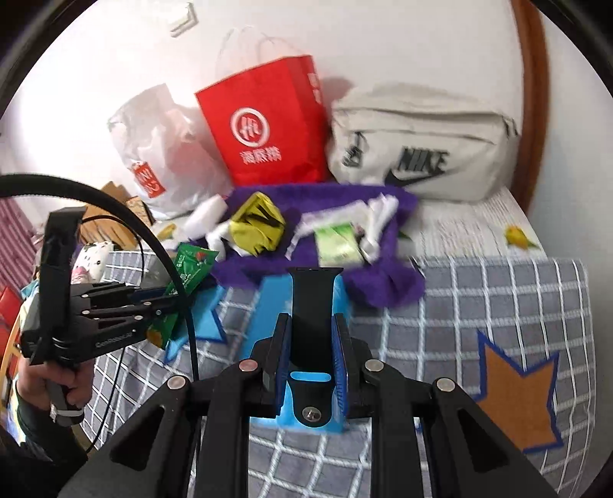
farther item, the blue box seen at (276, 302) vs the black watch strap seen at (312, 306) ... The blue box
the light green packet seen at (337, 245) breadth ... 2 inches
nearest pick (the red paper bag seen at (268, 122), the grey checked bedcover seen at (479, 298)) ... The grey checked bedcover
the white plastic bag seen at (161, 149) z distance from camera ... 15 inches
further back: the beige Nike bag seen at (422, 145) or the purple towel seen at (383, 276) ... The beige Nike bag
